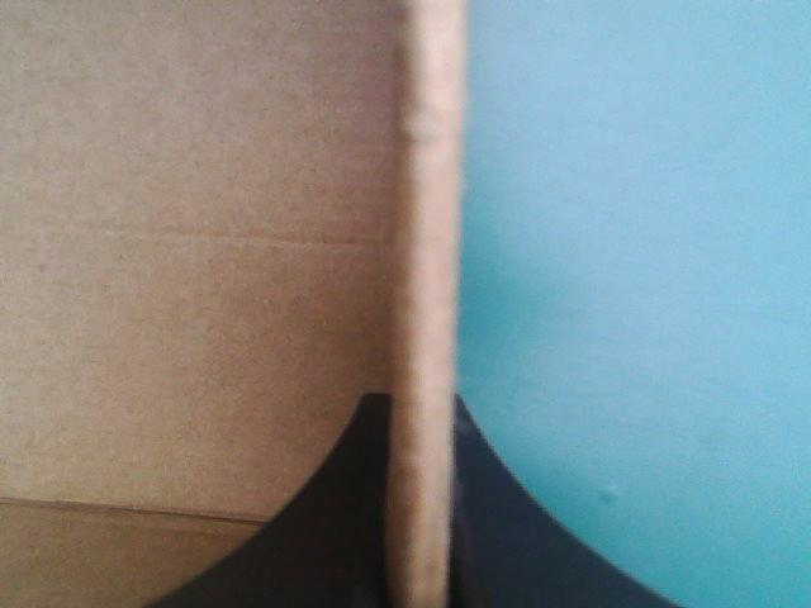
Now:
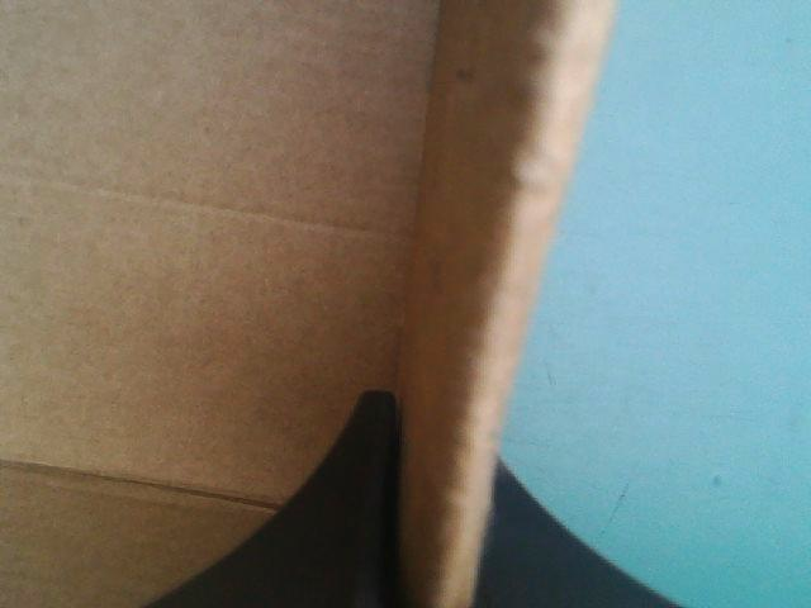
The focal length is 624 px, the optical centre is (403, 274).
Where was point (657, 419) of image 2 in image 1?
[534, 427]
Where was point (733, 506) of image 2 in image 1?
[618, 530]
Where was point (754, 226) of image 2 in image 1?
[671, 202]
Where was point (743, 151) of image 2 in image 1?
[664, 106]
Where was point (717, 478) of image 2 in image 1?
[602, 498]
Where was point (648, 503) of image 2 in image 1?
hidden
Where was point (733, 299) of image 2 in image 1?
[636, 291]
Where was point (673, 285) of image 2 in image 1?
[563, 271]
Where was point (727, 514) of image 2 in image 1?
[611, 540]
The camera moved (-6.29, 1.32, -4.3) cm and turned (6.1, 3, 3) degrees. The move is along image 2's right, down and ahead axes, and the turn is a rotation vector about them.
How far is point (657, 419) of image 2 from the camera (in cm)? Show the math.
Same point in image 1: (534, 427)
Lens distortion: small
Without the rotation = (534, 427) rotated by (-6.1, -3, -3) degrees = (514, 491)
Parallax in x = 514 - 657 = -143 px
Pixels from centre = 514 - 403 = 111 px
Depth = (focal length · move right - pixels from centre · move ahead) / parallax = (624 · (-6.29) - 111 · (-4.3)) / (-143) = (-3924.96 - (-477.3)) / (-143) = -3447.66 / (-143) = 24.1 cm
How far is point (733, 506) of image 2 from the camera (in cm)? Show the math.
Same point in image 1: (618, 530)
Lens distortion: small
Without the rotation = (618, 530) rotated by (-6.1, -3, -3) degrees = (607, 595)
Parallax in x = 607 - 733 = -126 px
Pixels from centre = 607 - 403 = 204 px
Depth = (focal length · move right - pixels from centre · move ahead) / parallax = (624 · (-6.29) - 204 · (-4.3)) / (-126) = (-3924.96 - (-877.2)) / (-126) = -3047.76 / (-126) = 24.2 cm
